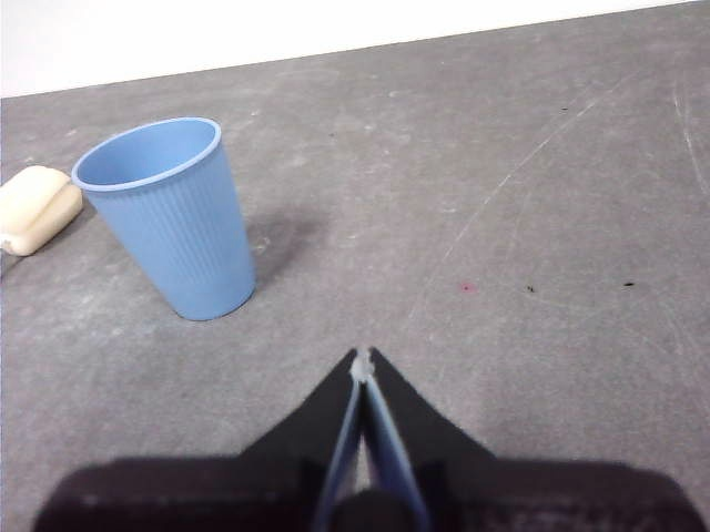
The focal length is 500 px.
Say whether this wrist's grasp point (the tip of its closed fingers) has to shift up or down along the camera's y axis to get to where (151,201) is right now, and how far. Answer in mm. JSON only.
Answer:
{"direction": "up", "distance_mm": 58}

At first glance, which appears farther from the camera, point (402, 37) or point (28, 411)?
point (402, 37)

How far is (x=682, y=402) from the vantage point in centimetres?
22.0

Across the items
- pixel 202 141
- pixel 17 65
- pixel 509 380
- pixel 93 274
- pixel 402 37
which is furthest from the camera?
pixel 17 65

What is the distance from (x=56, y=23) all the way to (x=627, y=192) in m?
0.811

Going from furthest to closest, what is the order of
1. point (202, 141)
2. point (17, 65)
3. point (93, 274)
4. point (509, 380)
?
point (17, 65) > point (93, 274) > point (202, 141) > point (509, 380)

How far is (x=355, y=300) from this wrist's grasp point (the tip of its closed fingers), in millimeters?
175

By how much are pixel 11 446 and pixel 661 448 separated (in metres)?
0.316

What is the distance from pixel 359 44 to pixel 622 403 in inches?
24.89

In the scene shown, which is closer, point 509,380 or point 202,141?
point 509,380

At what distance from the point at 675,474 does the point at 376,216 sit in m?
0.244

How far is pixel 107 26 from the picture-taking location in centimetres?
73.6

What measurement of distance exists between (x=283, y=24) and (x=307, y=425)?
28.77 inches

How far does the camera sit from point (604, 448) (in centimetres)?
21.1

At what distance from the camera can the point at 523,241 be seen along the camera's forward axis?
32.5 centimetres

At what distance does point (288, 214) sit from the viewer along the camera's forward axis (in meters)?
0.401

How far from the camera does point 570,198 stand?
350mm

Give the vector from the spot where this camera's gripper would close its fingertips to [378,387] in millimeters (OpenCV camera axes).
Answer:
(3, 0, -29)

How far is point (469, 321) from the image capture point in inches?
10.98

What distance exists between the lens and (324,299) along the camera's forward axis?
314 millimetres

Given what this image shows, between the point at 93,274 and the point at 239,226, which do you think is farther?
the point at 93,274

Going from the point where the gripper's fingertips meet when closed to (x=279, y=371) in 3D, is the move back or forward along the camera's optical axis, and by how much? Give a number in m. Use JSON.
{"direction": "forward", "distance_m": 0.141}

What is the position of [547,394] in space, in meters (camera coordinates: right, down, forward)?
(0.086, 0.061, 0.235)

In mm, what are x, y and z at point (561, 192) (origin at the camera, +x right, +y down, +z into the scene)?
(141, -52, 358)

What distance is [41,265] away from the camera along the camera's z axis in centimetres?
40.3

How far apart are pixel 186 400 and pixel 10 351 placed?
0.147 m

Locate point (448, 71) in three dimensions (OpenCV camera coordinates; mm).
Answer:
(98, -225, 583)
